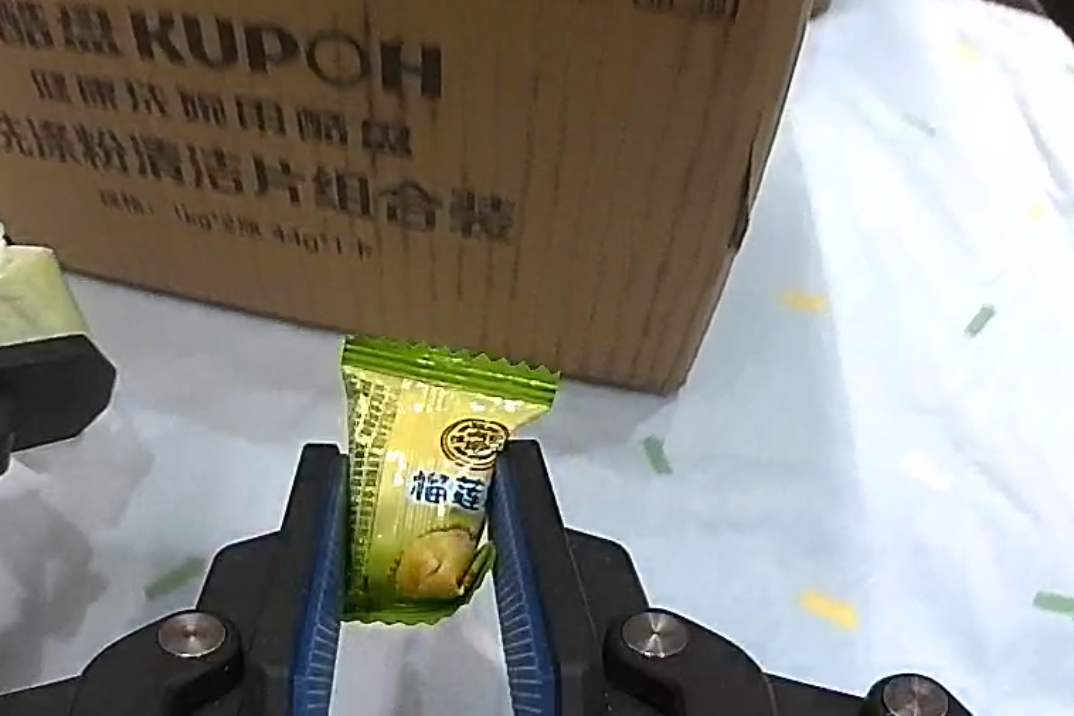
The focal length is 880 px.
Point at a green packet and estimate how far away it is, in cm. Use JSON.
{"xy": [432, 418], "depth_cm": 11.9}
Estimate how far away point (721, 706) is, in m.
0.07
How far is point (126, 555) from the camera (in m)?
0.18
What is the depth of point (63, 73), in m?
0.18
